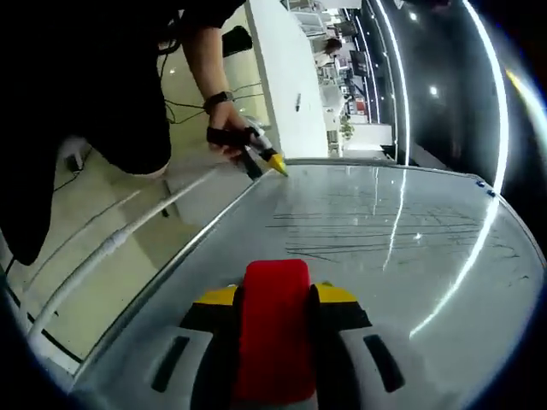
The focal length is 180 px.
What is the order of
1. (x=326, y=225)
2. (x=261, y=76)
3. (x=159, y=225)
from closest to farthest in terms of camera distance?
(x=326, y=225) → (x=261, y=76) → (x=159, y=225)

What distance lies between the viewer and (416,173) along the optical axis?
299 mm

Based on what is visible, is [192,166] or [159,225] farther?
[159,225]

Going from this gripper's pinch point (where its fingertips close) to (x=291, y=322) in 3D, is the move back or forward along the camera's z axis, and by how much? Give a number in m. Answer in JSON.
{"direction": "back", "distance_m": 0.043}

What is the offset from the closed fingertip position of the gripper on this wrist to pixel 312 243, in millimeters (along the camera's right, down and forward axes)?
(27, -18, 52)

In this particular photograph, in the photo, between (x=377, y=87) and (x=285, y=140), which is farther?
(x=377, y=87)

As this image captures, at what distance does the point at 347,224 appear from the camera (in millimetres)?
197

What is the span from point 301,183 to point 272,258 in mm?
185

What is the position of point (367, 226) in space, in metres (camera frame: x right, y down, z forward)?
(0.106, 0.022, 0.187)

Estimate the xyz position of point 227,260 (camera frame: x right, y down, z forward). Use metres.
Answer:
(-0.048, 0.055, 0.174)

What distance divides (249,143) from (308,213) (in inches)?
8.01

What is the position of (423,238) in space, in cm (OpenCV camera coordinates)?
(16.5, 3.5, 14.7)

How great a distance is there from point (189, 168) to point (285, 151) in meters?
0.436

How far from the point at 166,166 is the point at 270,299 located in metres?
0.525

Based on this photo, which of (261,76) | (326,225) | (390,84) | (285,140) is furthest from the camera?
(390,84)

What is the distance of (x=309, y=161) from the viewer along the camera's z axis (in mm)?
416

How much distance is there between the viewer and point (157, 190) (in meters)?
0.811

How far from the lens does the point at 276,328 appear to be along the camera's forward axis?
0.082 m

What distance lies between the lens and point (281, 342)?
0.246ft

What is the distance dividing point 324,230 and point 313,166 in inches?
9.11

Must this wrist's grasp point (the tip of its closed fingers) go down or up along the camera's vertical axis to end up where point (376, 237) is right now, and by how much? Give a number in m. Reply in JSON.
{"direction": "up", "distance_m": 0.023}

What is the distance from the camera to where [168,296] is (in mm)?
134

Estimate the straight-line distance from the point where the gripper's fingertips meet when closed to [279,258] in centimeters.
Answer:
4.1

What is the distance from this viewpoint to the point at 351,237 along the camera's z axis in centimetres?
17.6

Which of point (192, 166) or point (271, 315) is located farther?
point (192, 166)

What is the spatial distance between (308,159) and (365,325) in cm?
40.2

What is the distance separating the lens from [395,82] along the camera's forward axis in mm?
3086
